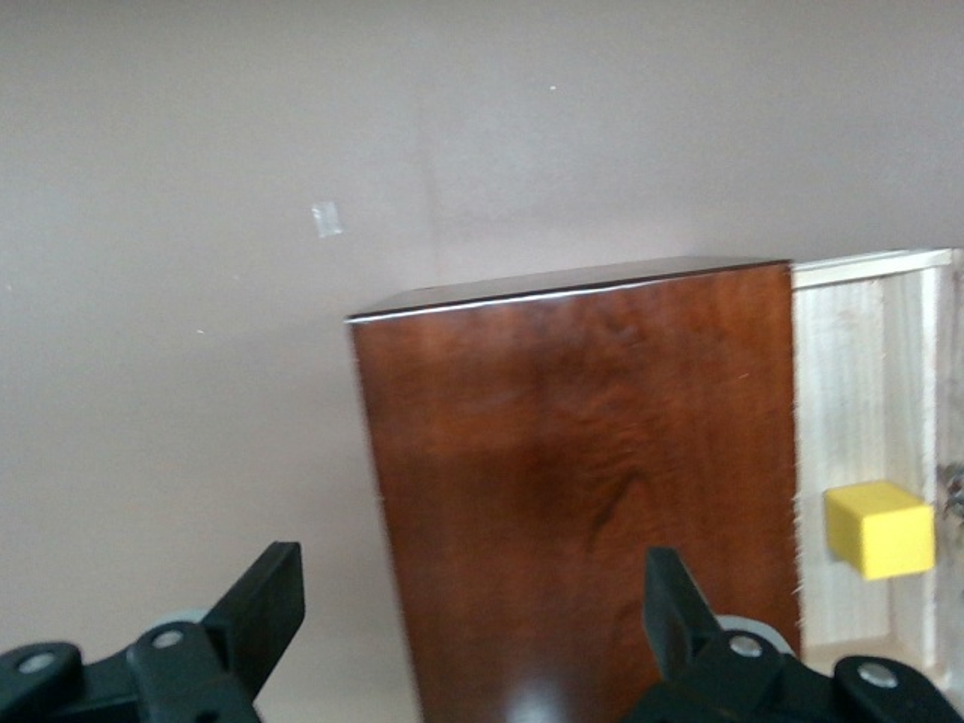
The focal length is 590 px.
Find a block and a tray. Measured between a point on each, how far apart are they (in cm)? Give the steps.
Block: pixel (877, 530), depth ≈ 40.4 cm
Tray: pixel (865, 377), depth ≈ 42.8 cm
Difference across the image ≈ 10.7 cm
Depth difference = 42.8 − 40.4 = 2.4 cm
Straight-line distance = √(difference across the image² + depth difference²) = √(10.7² + 2.4²) = 11.0 cm
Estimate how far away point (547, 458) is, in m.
0.352
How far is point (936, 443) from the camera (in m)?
0.402
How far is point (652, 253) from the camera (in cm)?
53.2
